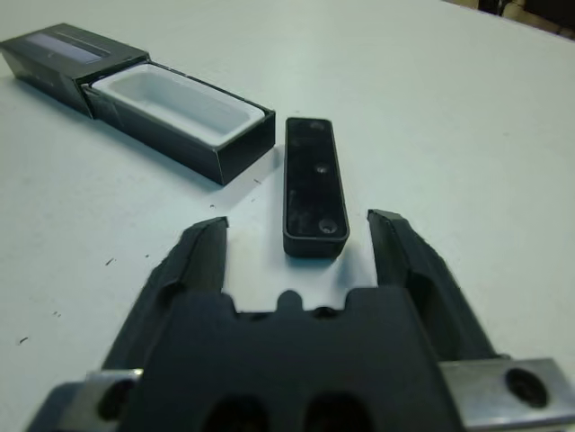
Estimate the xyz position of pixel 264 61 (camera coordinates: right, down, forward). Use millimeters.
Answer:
(-29, -151, 238)

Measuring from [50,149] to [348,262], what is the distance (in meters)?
0.173

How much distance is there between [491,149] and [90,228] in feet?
0.775

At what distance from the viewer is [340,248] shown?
10.9 cm

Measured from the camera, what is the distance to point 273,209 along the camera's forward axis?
131 millimetres

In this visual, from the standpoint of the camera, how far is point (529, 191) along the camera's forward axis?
0.507 feet

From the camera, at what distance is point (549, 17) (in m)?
1.525

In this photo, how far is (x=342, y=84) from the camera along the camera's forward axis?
0.728 ft

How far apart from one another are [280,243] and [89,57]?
176 mm

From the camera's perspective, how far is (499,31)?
1.166 ft

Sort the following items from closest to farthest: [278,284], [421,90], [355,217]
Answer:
[278,284] → [355,217] → [421,90]

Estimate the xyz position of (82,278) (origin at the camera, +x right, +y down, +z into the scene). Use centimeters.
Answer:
(-8.3, 1.8, 10.2)

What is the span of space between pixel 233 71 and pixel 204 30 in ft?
0.342

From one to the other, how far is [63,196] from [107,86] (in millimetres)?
72

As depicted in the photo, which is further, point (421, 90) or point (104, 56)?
point (421, 90)

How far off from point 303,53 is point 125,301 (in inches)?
10.28

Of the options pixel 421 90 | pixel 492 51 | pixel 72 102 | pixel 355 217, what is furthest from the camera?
pixel 492 51

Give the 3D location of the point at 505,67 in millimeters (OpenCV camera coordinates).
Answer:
(220, -173, 275)

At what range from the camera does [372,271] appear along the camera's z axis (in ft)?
0.375

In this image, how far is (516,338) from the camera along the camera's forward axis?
0.100m

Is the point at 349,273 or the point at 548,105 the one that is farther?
the point at 548,105

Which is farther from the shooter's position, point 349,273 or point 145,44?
point 145,44

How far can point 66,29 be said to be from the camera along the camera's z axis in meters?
0.193
